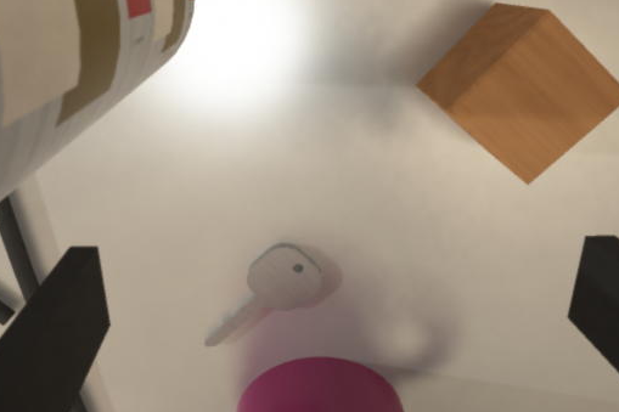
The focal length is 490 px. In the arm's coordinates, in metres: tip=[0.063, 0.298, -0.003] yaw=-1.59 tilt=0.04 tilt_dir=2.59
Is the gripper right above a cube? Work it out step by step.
Cube: at (523, 88)
Going straight down, the gripper lands at: (312, 160)
Error right in the image ~ 0.052 m
Error up in the image ~ 0.031 m
Image right, in the arm's axes = (cos(yaw), sin(yaw)) = (cos(-1.59), sin(-1.59)) = (-0.019, -1.000)
Image up, in the arm's axes = (-sin(yaw), cos(yaw)) = (1.000, -0.019)
Move = error right * image right + error up * image up = 0.052 * (-0.019, -1.000) + 0.031 * (1.000, -0.019) = (0.030, -0.053) m
New position = tip + move = (0.063, 0.298) + (0.030, -0.053) = (0.093, 0.245) m
Length of the move = sqrt(0.030**2 + (-0.053)**2) = 0.061 m
Lined up (within 0.02 m)? 0.061 >= 0.02, so no
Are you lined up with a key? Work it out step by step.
Key: at (273, 286)
Going straight down, the gripper lands at: (312, 160)
Error right in the image ~ -0.015 m
Error up in the image ~ -0.050 m
Image right, in the arm's axes = (cos(yaw), sin(yaw)) = (cos(-1.59), sin(-1.59)) = (-0.019, -1.000)
Image up, in the arm's axes = (-sin(yaw), cos(yaw)) = (1.000, -0.019)
Move = error right * image right + error up * image up = -0.015 * (-0.019, -1.000) + (-0.050) * (1.000, -0.019) = (-0.050, 0.016) m
New position = tip + move = (0.063, 0.298) + (-0.050, 0.016) = (0.013, 0.314) m
Length of the move = sqrt((-0.050)**2 + 0.016**2) = 0.052 m
Lined up (within 0.02 m)? 0.052 >= 0.02, so no
